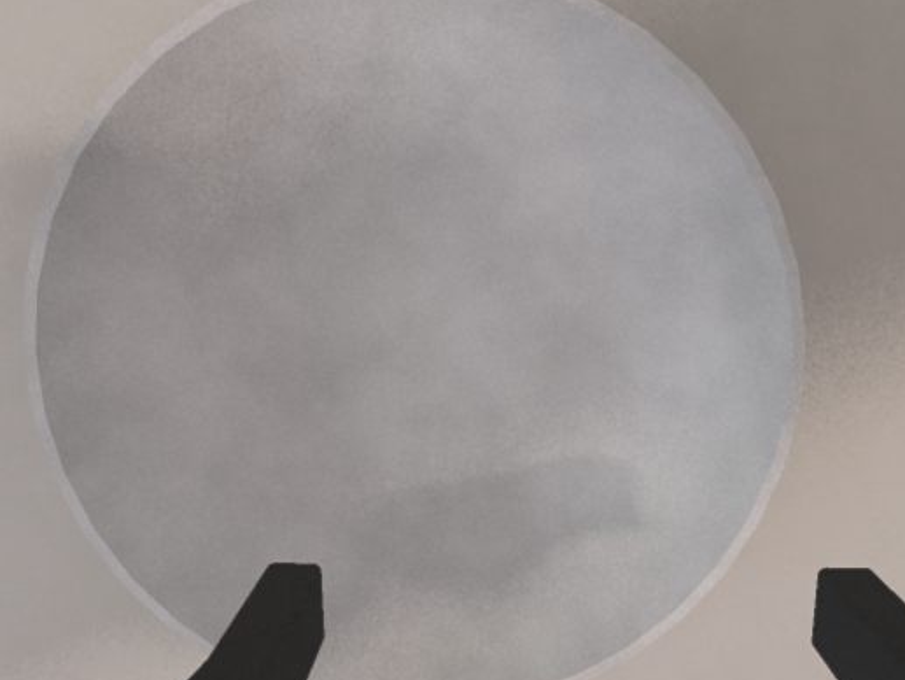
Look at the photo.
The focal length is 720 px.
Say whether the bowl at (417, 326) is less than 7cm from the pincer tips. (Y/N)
N

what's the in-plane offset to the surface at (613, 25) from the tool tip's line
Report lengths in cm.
1.2cm to the right; 10.8cm up

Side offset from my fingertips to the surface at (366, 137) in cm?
4.7cm to the left

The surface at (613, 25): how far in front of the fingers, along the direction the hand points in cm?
about 4.7cm

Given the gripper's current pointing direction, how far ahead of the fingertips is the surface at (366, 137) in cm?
about 7.7cm

